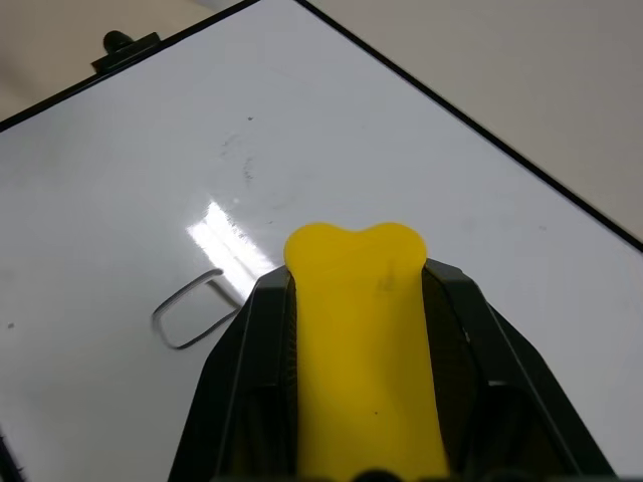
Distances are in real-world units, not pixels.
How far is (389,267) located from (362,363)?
0.94 inches

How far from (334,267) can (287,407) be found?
3.9 centimetres

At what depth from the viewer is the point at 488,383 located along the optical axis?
0.197 feet

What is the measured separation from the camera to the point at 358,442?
0.243 feet

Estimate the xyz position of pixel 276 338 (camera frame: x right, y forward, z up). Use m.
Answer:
(-0.007, 0.067, -0.017)

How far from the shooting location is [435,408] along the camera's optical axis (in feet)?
0.25

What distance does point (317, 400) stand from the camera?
0.08 m

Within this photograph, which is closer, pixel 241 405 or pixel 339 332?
pixel 241 405

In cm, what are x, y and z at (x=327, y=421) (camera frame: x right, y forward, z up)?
(0.2, 7.6, -3.5)

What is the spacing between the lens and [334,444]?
0.244 ft

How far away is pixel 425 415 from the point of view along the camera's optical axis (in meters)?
0.08

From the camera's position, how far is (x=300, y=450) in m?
0.07

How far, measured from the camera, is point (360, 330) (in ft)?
0.28

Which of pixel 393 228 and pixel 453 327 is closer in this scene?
pixel 453 327

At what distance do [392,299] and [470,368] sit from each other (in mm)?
28

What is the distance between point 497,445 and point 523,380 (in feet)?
0.04

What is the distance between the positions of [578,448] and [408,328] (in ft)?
0.12

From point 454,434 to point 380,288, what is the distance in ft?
0.11

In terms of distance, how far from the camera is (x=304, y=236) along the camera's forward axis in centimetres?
10.2

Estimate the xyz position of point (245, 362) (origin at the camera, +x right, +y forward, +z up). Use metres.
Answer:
(-0.011, 0.063, -0.019)
